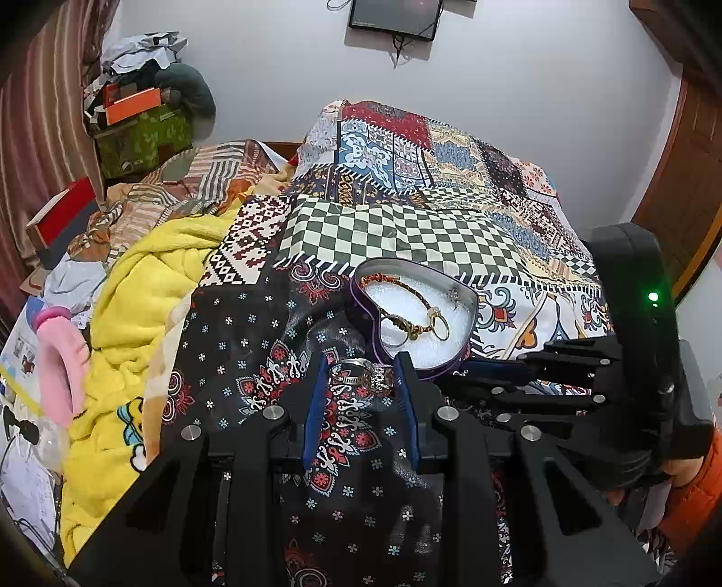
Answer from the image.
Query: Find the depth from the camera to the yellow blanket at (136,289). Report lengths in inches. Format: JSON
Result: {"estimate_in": 9.2}
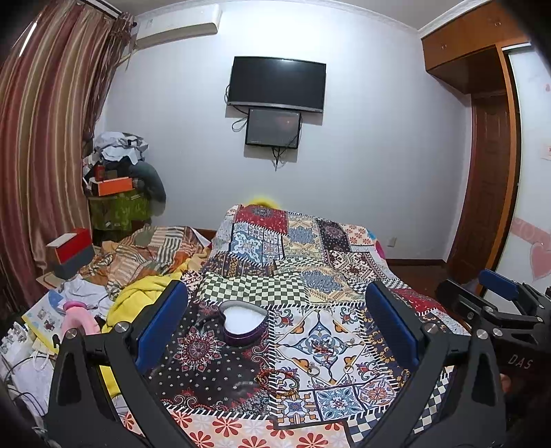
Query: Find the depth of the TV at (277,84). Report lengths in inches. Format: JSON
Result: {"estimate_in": 53.5}
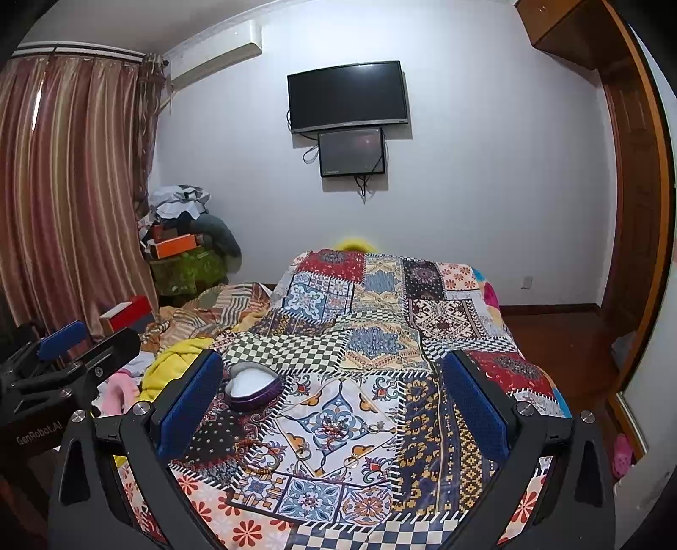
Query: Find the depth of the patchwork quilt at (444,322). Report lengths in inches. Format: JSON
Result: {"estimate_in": 27.8}
